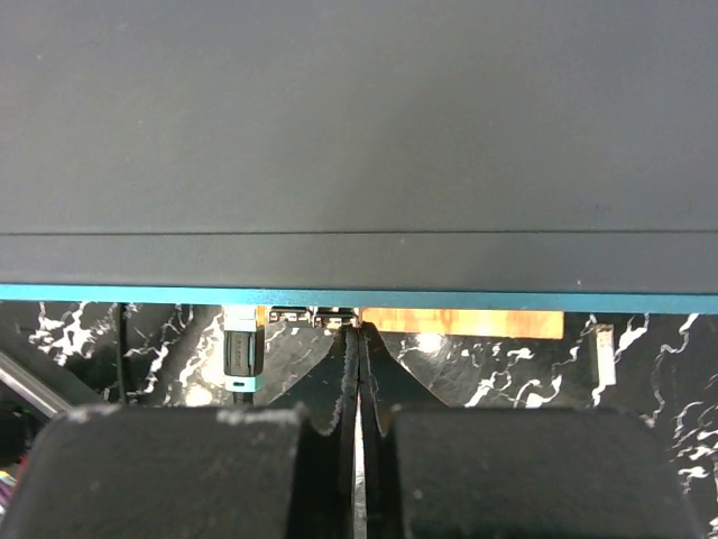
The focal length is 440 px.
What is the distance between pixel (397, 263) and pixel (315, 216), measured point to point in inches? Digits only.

1

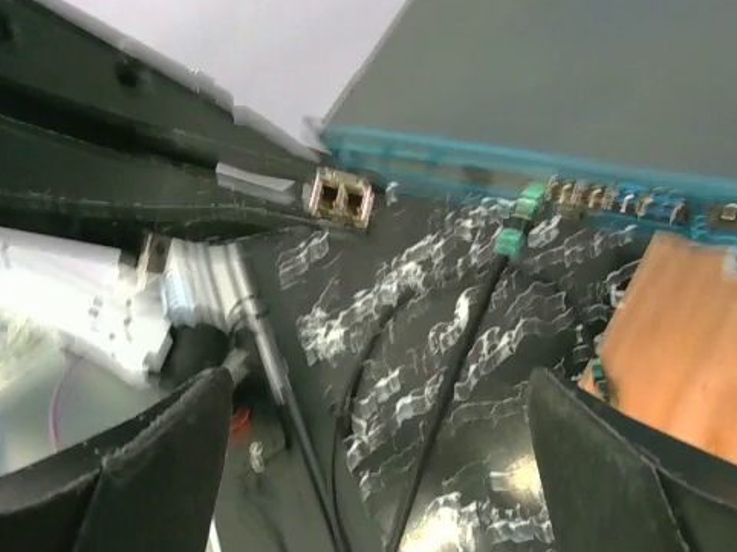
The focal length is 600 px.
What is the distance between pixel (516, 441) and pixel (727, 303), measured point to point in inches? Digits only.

8

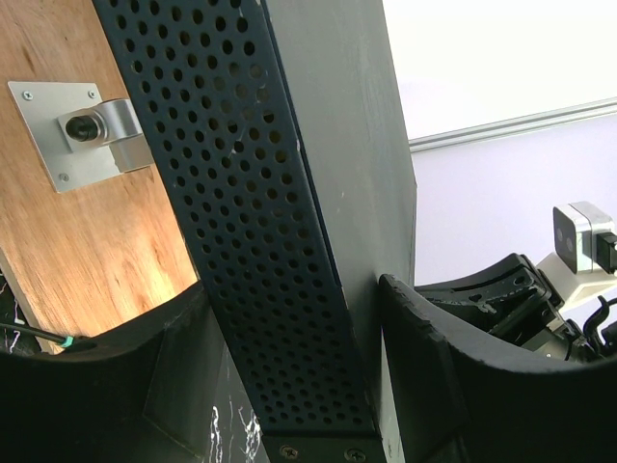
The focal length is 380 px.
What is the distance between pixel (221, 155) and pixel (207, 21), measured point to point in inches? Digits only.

1

